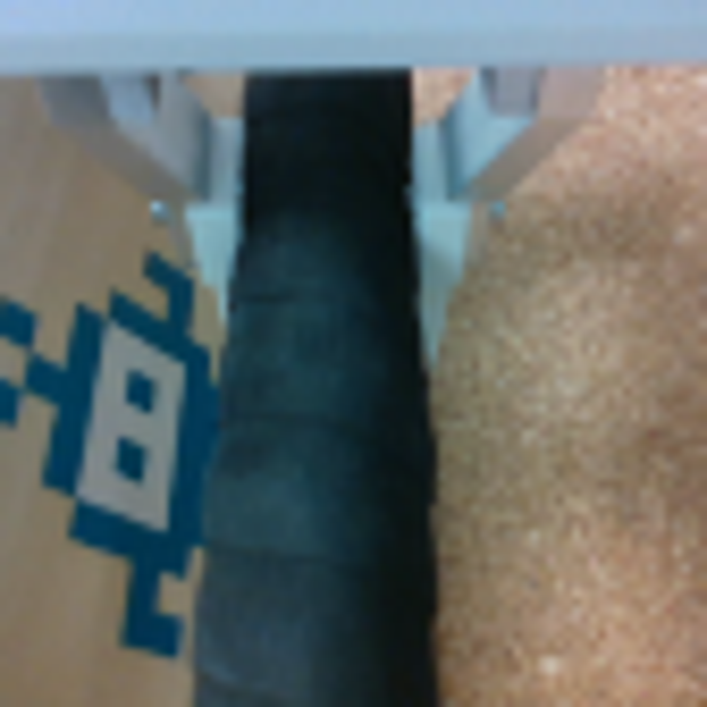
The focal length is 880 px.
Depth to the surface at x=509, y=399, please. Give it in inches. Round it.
The surface at x=509, y=399 sits about 11 inches away.

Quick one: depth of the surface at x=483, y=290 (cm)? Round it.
Approximately 30 centimeters.

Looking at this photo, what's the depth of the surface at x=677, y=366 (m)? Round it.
Estimated at 0.26 meters.

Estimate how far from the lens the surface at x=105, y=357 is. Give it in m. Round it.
Estimated at 0.18 meters.

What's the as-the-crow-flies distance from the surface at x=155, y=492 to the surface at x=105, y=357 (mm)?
~30 millimeters

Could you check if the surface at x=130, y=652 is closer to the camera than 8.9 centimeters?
Nope

